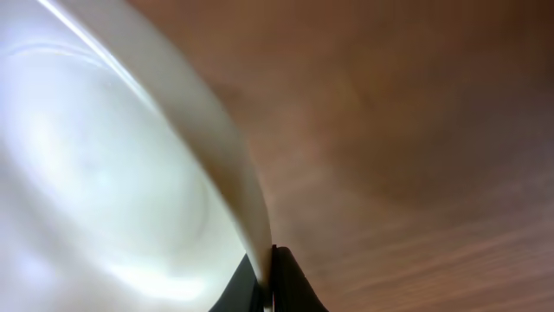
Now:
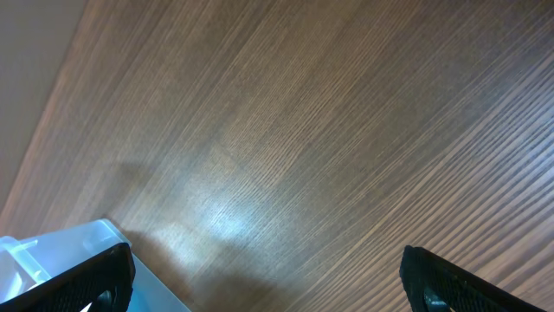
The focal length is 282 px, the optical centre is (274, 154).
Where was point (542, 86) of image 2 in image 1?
out of view
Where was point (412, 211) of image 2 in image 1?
out of view
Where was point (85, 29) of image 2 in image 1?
out of view
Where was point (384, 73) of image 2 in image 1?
out of view
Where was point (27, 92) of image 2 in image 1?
out of view
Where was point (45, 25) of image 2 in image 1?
out of view
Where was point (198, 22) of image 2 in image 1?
out of view
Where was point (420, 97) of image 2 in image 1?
out of view
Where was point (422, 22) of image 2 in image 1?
out of view
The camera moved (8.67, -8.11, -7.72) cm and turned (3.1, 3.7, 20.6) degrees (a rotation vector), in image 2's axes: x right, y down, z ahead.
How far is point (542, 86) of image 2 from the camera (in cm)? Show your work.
In image 1: out of view, so can't triangulate
Depth: about 26.2 cm
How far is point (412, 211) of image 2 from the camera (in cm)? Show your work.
In image 1: out of view, so can't triangulate
Depth: about 31.0 cm
